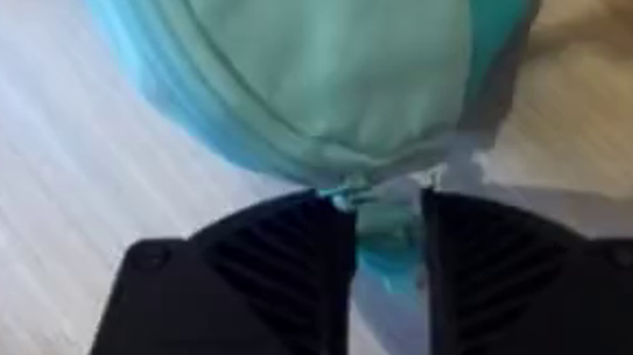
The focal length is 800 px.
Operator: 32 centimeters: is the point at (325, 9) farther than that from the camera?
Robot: No.
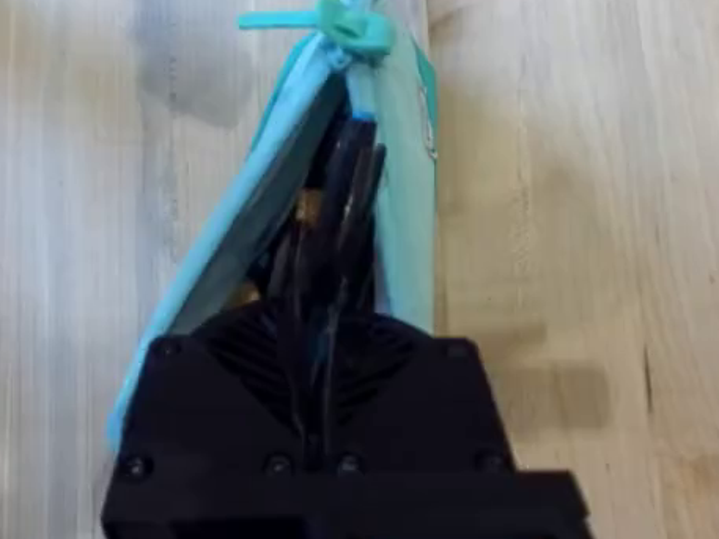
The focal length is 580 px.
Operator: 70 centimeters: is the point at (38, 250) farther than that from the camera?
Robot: No.
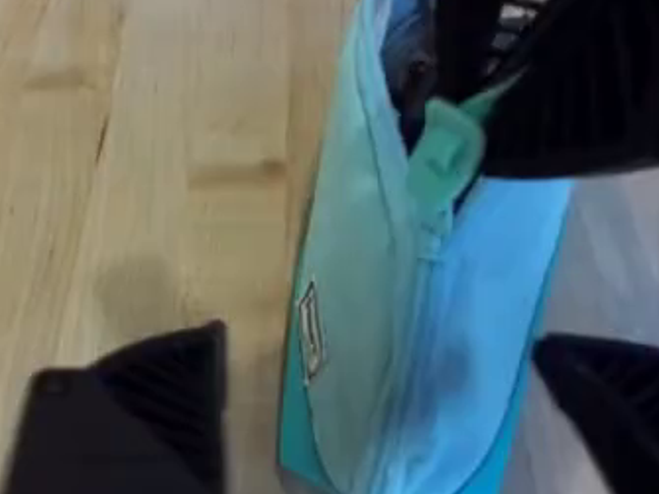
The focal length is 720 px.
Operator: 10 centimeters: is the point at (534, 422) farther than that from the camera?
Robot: Yes.
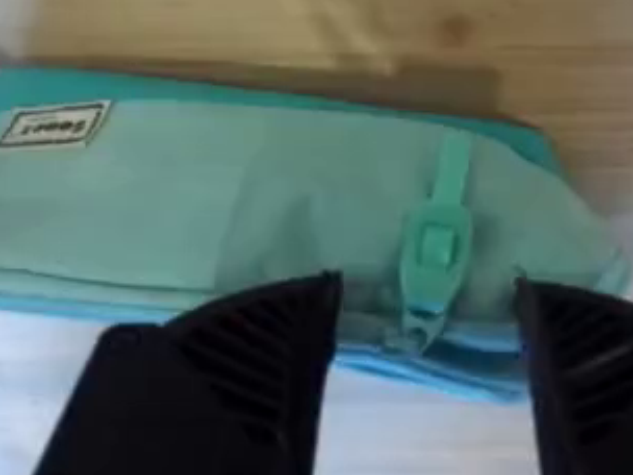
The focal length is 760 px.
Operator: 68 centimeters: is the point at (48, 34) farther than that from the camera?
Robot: No.
